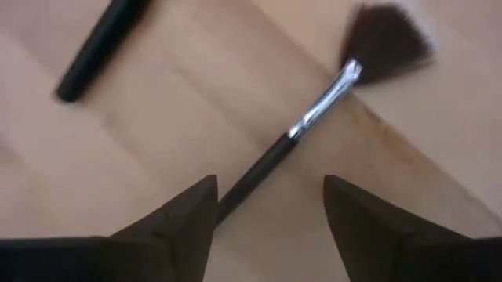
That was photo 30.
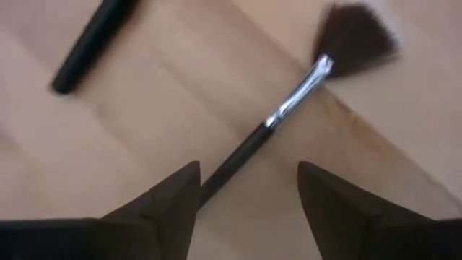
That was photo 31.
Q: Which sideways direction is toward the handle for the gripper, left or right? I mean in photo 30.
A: Left
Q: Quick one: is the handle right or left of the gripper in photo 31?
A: Left
